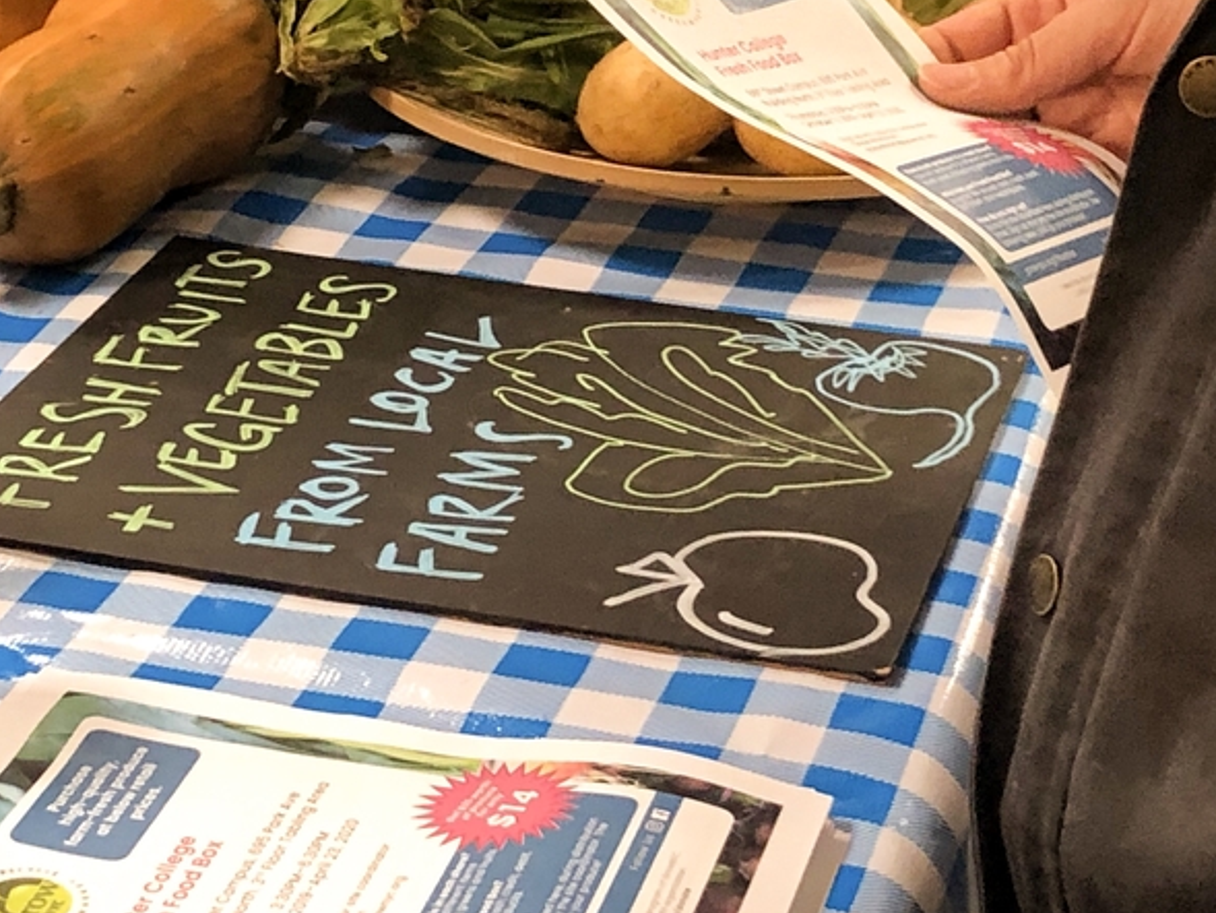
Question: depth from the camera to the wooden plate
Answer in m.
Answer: 1.30m.

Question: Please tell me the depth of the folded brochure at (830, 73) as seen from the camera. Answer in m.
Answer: 1.15m.

